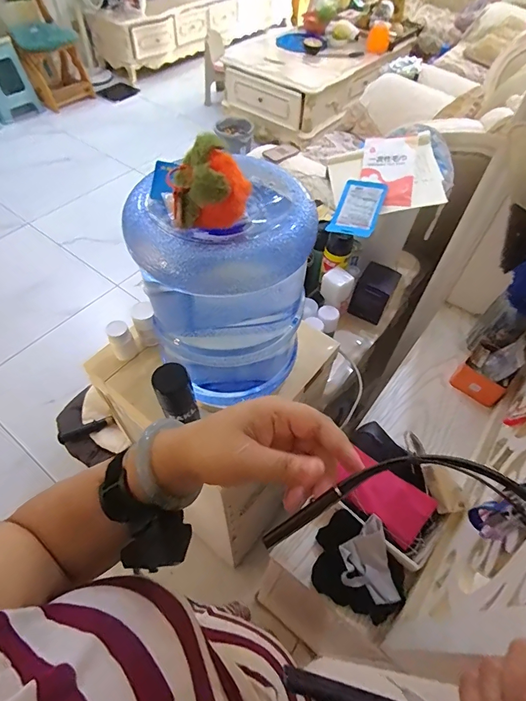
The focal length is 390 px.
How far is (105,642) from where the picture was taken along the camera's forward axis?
0.889ft

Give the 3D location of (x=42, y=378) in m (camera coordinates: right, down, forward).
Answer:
(-1.020, 0.130, 1.821)

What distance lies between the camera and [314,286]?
3.404 ft

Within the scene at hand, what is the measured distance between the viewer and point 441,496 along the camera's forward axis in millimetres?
609

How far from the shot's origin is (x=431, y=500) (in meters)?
0.593

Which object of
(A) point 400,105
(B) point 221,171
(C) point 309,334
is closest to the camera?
(B) point 221,171

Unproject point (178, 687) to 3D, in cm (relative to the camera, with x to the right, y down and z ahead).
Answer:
(-6.0, 23.6, 27.5)

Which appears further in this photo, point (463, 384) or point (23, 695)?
point (463, 384)

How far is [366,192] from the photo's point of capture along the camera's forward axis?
96.7 centimetres

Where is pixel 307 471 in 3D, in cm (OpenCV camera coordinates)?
(3.0, 8.2, 26.4)

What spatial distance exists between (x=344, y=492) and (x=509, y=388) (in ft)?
2.196

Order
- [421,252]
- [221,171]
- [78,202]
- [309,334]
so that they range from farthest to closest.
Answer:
1. [78,202]
2. [421,252]
3. [309,334]
4. [221,171]

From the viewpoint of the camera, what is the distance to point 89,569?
340mm

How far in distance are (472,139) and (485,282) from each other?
0.451 m

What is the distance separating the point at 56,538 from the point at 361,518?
429mm

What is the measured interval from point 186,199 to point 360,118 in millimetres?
2229

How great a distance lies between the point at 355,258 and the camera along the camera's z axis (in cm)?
105.8

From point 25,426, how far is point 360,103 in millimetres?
2364

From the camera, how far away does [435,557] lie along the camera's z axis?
1.893 feet

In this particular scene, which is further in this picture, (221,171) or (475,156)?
(475,156)

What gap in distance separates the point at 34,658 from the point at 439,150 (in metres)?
1.272

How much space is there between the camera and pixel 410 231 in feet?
3.783

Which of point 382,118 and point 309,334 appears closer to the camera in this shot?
point 309,334
